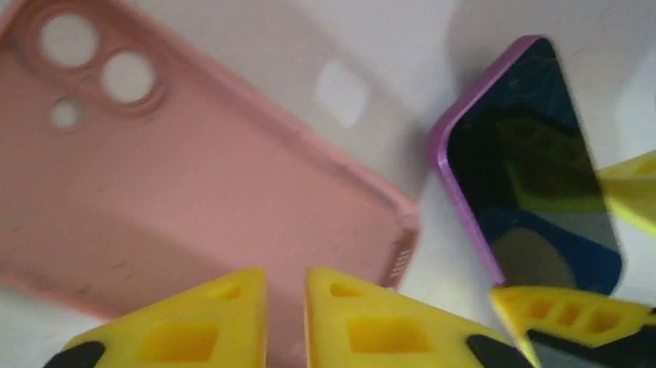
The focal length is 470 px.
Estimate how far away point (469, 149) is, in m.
0.170
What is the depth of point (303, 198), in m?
0.154
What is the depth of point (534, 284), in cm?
18.8
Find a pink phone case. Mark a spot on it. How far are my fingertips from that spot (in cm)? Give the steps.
Where the fingertips would meet: pixel (285, 290), depth ≈ 9.4 cm
Pink phone case: pixel (135, 178), depth ≈ 12.8 cm
Ahead = object depth − fingertip depth = 12.8 − 9.4 = 3.4 cm
Right of the fingertips ≈ -4.1 cm
Down from the fingertips ≈ -1.8 cm
Straight-line distance = √(ahead² + right² + down²) = √(3.4² + (-4.1)² + (-1.8)²) = 5.6 cm
